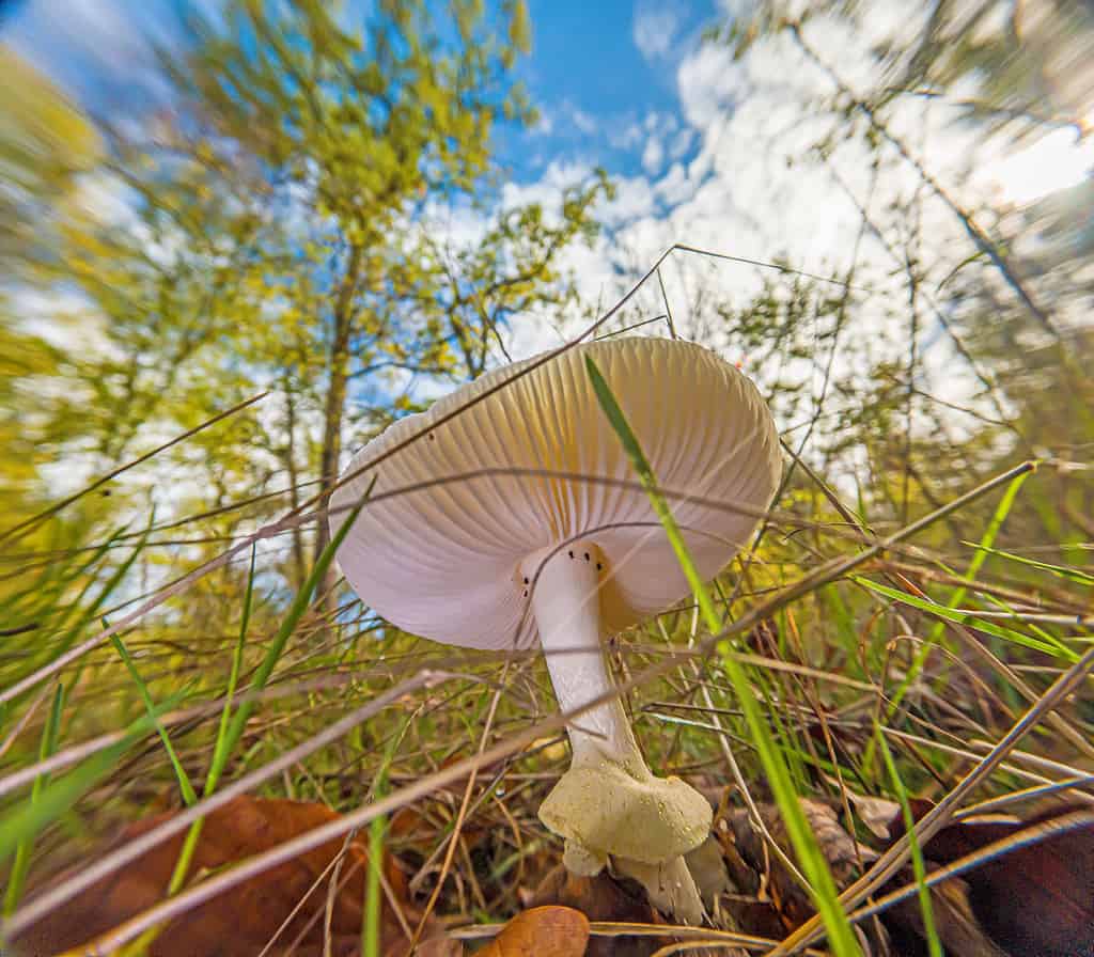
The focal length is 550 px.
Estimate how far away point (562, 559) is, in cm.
13.2
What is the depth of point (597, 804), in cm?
9.9
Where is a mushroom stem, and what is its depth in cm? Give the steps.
Pixel: (610, 753)
Opposite edges: (538, 555), (680, 920)
Size in the image = sqrt((680 - 538)^2 + (920 - 555)^2) = 392 px
Physical size: about 7.3 cm
Distance = focal length * physical size / size in the image = 550 * 7.3 / 392 = 10.2 cm
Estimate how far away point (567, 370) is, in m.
0.099
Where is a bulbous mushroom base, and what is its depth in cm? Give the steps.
Pixel: (631, 830)
Opposite edges: (559, 782), (701, 903)
Size in the image = sqrt((701 - 559)^2 + (903 - 782)^2) = 187 px
Physical size: about 3.4 cm
Distance = focal length * physical size / size in the image = 550 * 3.4 / 187 = 10.0 cm
